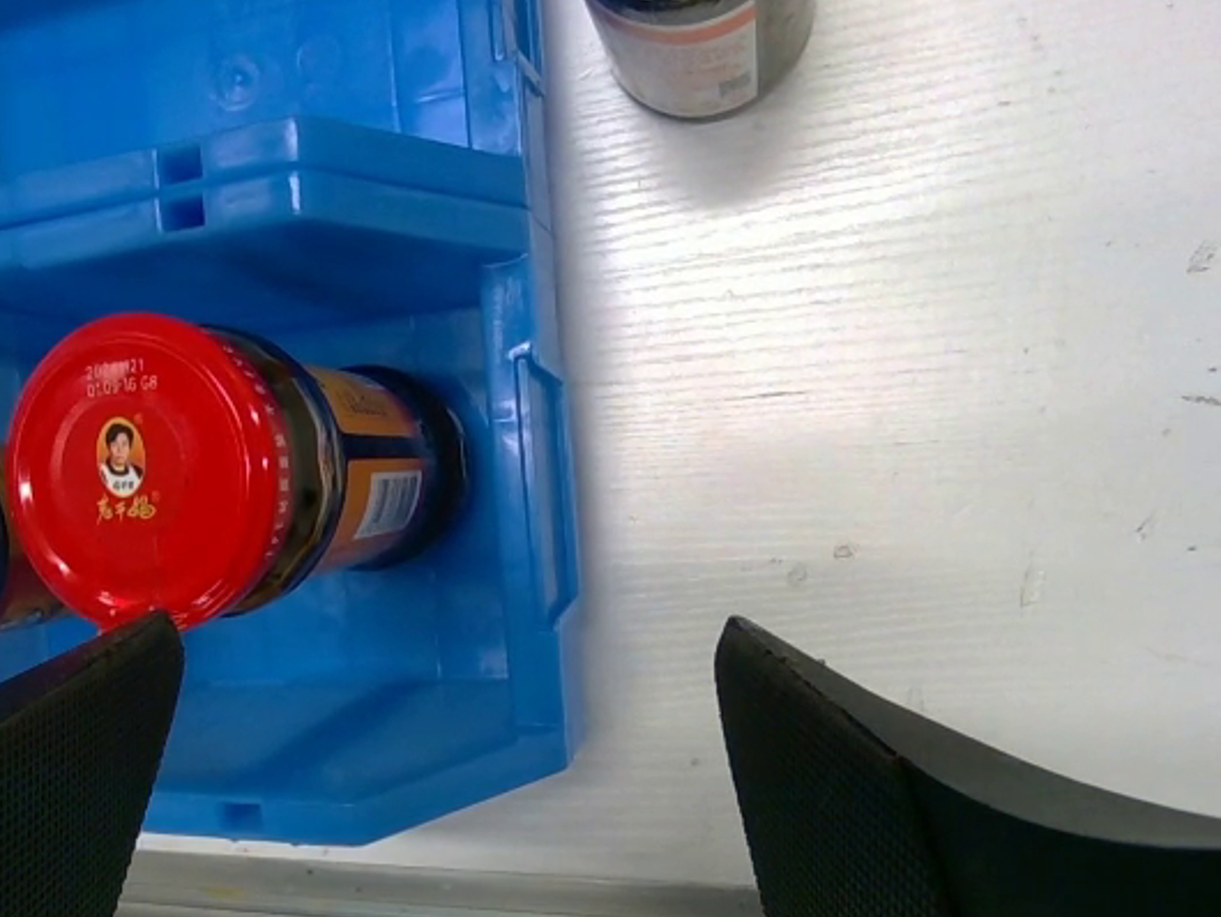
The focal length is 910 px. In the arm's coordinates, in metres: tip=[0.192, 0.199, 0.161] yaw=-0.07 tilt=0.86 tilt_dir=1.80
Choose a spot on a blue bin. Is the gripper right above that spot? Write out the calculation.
Blue bin: at (1, 157)
Where the gripper would land: (615, 560)
Error right in the picture ≈ -0.241 m
Error up in the picture ≈ 0.148 m
Picture right, in the arm's axes = (cos(yaw), sin(yaw)) = (cos(-0.07), sin(-0.07)) = (0.998, -0.070)
Picture up, in the arm's axes = (-sin(yaw), cos(yaw)) = (0.070, 0.998)
Move = error right * picture right + error up * picture up = -0.241 * (0.998, -0.070) + 0.148 * (0.070, 0.998) = (-0.230, 0.165) m
Target = tip + move = (0.192, 0.199) + (-0.230, 0.165) = (-0.038, 0.364) m
Length of the move = sqrt((-0.230)^2 + 0.165^2) = 0.283 m
Lined up (within 0.02 m)? 0.283 >= 0.02, so no
